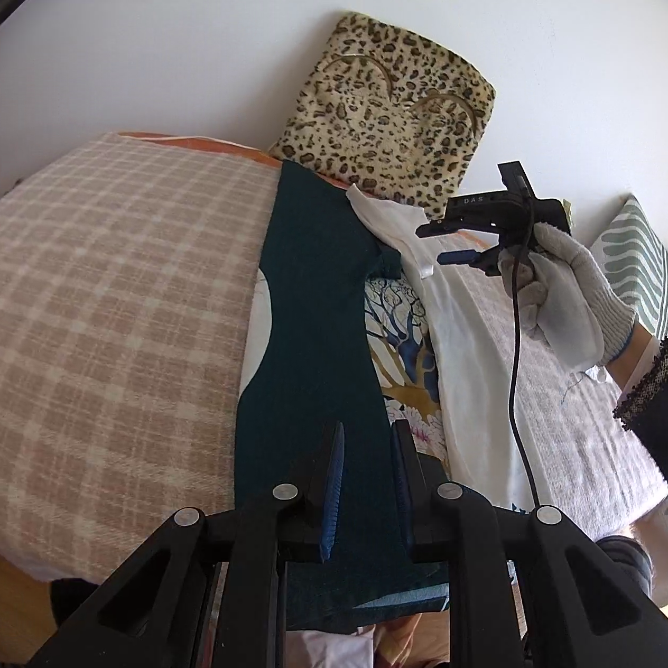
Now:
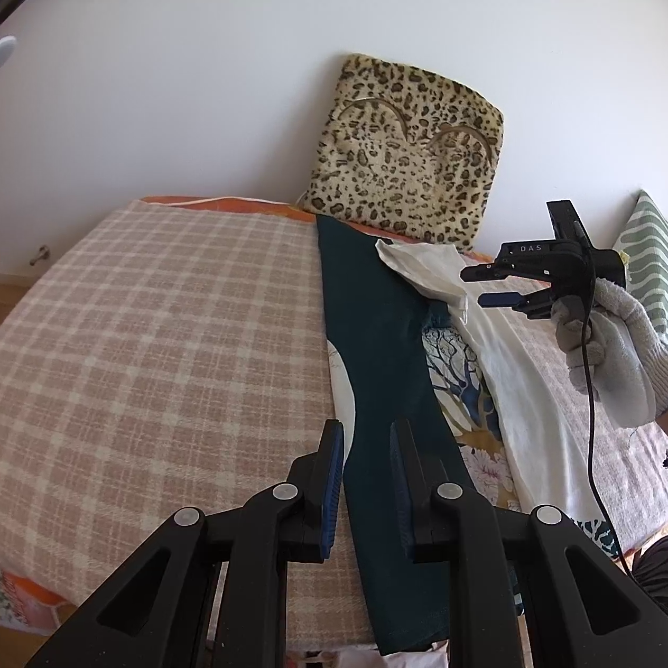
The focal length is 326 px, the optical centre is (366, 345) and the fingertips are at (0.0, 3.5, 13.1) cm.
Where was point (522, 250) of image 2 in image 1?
[465, 202]
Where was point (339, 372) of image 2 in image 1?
[261, 299]
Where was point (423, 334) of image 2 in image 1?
[367, 279]
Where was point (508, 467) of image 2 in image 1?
[442, 433]
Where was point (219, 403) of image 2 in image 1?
[129, 315]
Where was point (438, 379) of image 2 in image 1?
[374, 326]
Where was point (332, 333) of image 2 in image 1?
[265, 263]
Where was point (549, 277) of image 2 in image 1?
[496, 228]
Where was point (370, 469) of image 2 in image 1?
[285, 411]
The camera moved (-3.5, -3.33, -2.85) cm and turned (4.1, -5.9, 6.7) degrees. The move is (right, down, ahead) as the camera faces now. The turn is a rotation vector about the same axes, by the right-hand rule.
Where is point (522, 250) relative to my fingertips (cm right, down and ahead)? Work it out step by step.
In image 1: (465, 202)
Lens distortion: too large to triangulate
Estimated depth ≈ 28.5 cm
Right of the camera ≈ 15.3 cm
Down from the camera ≈ -9.3 cm
From the fingertips = (right, down, depth) - fingertips = (15.3, -9.3, 28.5) - (0.0, 3.5, 13.1) = (15.3, -12.8, 15.4) cm
Is that point where the fingertips would close? no
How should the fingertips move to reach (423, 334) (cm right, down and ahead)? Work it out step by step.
In image 1: (367, 279)
Lens distortion: small
Without the rotation = (367, 279) rotated by (-4.1, 5.9, -6.7) degrees = (394, 301)
Shift in y = 301 - 334 = -33 px
Pixels from centre = 301 - 345 = -44 px
Depth = (focal length · move down - pixels from centre · move ahead) / shift = (326 · (-3.33) - (-44) · (-2.85)) / (-33) = (-1085.58 - 125.4) / (-33) = -1210.98 / (-33) = 36.7 cm
Right of the camera = (x - centre x) · depth / focal length = (423 - 366) · 36.7 / 326 = 6.4 cm
Down from the camera = (y - centre y) · depth / focal length = (334 - 345) · 36.7 / 326 = -1.2 cm
From the fingertips = (right, down, depth) - fingertips = (6.4, -1.2, 36.7) - (0.0, 3.5, 13.1) = (6.4, -4.7, 23.6) cm
Is that point where the fingertips would close? no
